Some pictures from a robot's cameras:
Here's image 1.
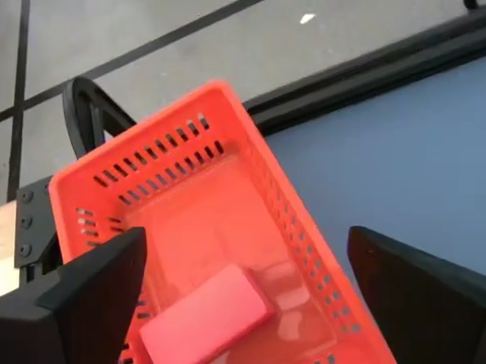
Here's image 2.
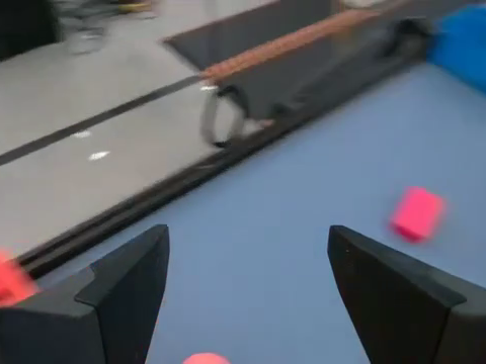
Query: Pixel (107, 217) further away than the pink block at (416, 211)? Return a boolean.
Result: false
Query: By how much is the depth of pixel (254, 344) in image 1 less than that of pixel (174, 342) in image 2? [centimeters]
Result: 8.6 centimetres
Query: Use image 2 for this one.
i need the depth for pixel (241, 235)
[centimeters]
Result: 32.7 centimetres
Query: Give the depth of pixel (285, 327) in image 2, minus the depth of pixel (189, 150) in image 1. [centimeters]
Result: 8.3 centimetres
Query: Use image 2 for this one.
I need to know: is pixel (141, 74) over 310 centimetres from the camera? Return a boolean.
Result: false
